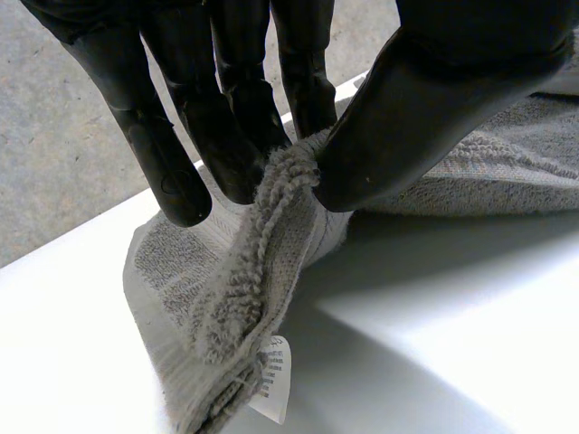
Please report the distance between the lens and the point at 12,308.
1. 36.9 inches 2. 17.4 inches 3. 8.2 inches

2

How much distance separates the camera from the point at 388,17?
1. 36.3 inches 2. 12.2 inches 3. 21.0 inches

1

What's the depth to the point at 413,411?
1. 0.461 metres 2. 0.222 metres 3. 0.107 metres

2

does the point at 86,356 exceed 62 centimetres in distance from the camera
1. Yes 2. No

2

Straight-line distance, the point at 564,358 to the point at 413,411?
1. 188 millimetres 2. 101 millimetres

2

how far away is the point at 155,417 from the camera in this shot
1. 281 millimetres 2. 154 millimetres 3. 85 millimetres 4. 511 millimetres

1

